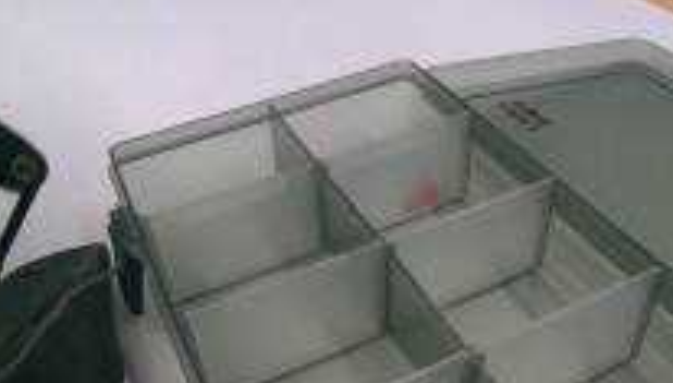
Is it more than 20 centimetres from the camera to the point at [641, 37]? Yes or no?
yes
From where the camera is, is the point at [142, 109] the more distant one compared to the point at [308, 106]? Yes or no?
yes
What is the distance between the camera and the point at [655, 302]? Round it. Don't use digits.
twenty-one centimetres
